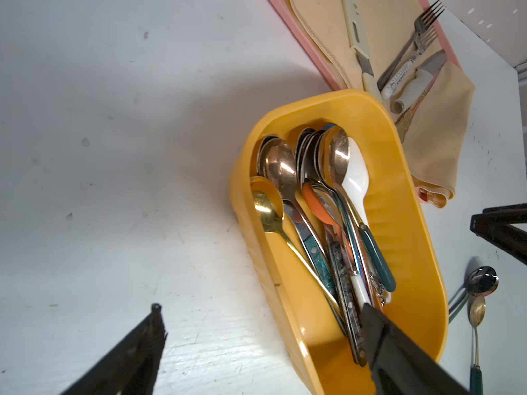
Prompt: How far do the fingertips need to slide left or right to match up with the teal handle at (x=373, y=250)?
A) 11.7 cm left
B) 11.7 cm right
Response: B

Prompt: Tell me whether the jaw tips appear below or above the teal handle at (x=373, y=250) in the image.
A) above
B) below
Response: B

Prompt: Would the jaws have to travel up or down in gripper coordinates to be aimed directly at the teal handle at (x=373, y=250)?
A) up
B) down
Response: B

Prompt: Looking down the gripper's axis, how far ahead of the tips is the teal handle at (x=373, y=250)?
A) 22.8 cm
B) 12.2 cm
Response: B

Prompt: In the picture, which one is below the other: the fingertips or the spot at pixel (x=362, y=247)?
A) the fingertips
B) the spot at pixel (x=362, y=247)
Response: A

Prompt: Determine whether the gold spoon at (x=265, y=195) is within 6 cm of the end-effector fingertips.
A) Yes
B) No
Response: B

